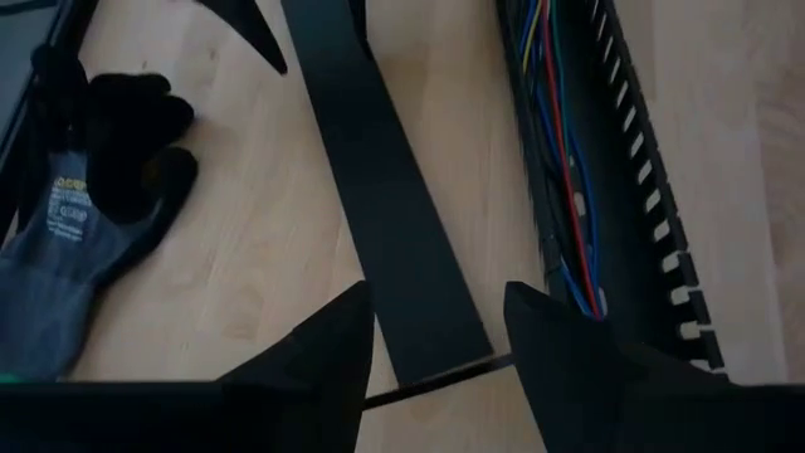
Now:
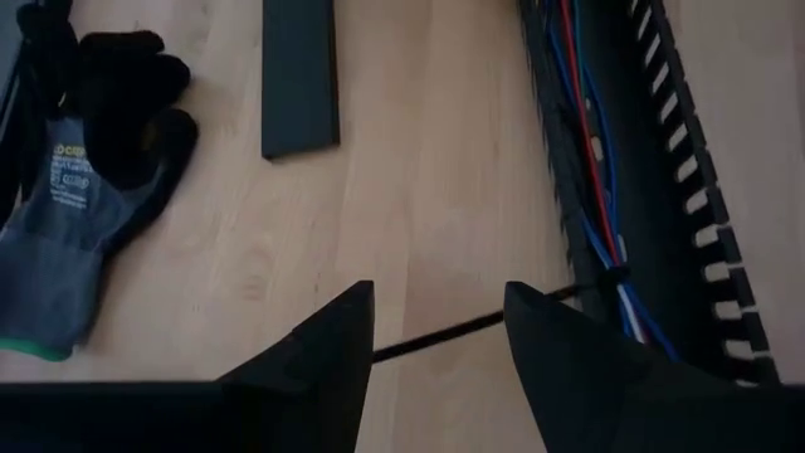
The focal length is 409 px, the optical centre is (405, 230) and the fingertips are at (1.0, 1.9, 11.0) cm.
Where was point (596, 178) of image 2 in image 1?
[579, 232]
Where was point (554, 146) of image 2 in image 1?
[539, 202]
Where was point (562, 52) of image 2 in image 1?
[548, 112]
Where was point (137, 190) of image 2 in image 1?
[134, 225]
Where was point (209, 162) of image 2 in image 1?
[206, 201]
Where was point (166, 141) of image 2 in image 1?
[166, 178]
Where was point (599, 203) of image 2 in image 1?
[581, 257]
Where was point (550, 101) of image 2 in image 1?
[536, 159]
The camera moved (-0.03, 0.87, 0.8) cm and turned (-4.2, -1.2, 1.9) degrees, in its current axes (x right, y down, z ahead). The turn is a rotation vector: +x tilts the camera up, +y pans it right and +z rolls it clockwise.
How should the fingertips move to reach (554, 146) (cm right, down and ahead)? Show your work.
Same point in image 1: (539, 202)
Lens distortion: small
Corrected for the turn = (539, 202) rotated by (4.2, 1.2, -1.9) degrees = (548, 167)
Shift in y = 167 − 146 = 21 px
Pixels from centre = 167 − 230 = -63 px
Depth = (focal length × move down − pixels from centre × move ahead) / shift = (409 × 0.87 − (-63) × 0.8) / 21 = (355.83 − (-50.4)) / 21 = 406.23 / 21 = 19.3 cm
Right of the camera = (x − centre x) × depth / focal length = (554 − 405) × 19.3 / 409 = 7.0 cm
Down from the camera = (y − centre y) × depth / focal length = (146 − 230) × 19.3 / 409 = -4.0 cm
Offset = (right, down, depth) − fingertips = (7.0, -4.0, 19.3) − (1.0, 1.9, 11.0) = (6.0, -5.9, 8.3) cm
Would closing now pinch that exact spot? no
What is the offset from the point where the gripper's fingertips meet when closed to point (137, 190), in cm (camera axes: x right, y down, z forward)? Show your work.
Same point in image 1: (134, 225)
Lens distortion: small
Corrected for the turn = (134, 225) rotated by (4.2, 1.2, -1.9) degrees = (145, 204)
Shift in y = 204 − 190 = 14 px
Pixels from centre = 204 − 230 = -26 px
Depth = (focal length × move down − pixels from centre × move ahead) / shift = (409 × 0.87 − (-26) × 0.8) / 14 = (355.83 − (-20.8)) / 14 = 376.63 / 14 = 26.9 cm
Right of the camera ≈ -17.8 cm
Down from the camera ≈ -2.7 cm
Offset = (right, down, depth) − fingertips = (-17.8, -2.7, 26.9) − (1.0, 1.9, 11.0) = (-18.8, -4.6, 15.9) cm
Would closing now pinch that exact spot? no
